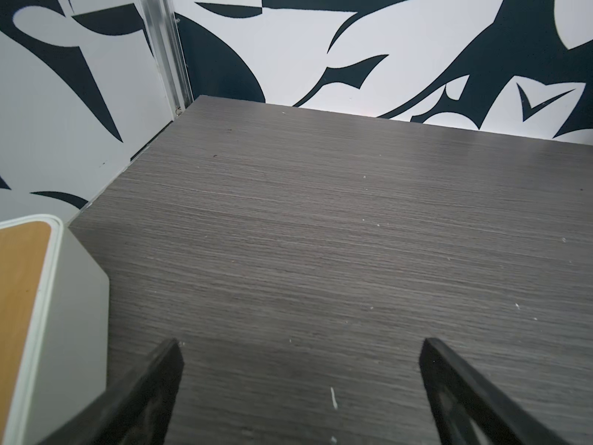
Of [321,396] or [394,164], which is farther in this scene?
[394,164]

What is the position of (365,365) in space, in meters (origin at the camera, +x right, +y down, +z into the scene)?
(0.045, 0.086, 0.163)

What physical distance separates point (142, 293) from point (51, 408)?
87mm

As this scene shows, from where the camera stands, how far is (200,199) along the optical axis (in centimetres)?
25.8

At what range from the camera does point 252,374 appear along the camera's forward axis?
15.7 centimetres

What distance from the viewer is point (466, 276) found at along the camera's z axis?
212 mm

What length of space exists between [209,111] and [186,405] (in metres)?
0.362

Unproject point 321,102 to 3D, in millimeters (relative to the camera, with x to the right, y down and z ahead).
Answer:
(45, -202, 440)

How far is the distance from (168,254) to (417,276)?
0.691 ft

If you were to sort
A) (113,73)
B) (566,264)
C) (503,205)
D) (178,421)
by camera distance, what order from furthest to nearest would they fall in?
(113,73) > (503,205) > (566,264) > (178,421)

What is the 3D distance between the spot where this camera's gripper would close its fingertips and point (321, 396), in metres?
0.076

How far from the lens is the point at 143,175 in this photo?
0.278 m

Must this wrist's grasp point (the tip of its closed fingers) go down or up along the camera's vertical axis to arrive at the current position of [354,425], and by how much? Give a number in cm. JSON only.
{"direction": "down", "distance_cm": 5.9}

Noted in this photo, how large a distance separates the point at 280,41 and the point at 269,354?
41.7cm

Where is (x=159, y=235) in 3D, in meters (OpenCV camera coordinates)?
(-0.123, 0.010, 0.225)

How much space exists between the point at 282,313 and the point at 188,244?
102 mm

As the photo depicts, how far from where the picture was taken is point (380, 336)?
0.176m

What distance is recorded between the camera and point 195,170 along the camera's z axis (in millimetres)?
289

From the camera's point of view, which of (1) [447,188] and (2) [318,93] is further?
(2) [318,93]

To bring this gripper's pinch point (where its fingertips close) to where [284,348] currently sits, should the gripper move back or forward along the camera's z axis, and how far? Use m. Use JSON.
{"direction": "forward", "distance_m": 0.072}

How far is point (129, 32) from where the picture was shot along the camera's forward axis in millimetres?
346

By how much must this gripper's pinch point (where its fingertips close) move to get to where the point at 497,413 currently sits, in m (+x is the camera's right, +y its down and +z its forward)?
(0.047, -0.005, -0.036)

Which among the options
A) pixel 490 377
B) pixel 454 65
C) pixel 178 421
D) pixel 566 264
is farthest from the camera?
pixel 454 65

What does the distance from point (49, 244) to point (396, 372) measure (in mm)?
216

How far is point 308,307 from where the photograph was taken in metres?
0.187

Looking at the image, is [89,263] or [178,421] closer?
[178,421]

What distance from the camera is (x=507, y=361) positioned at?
16.9 centimetres
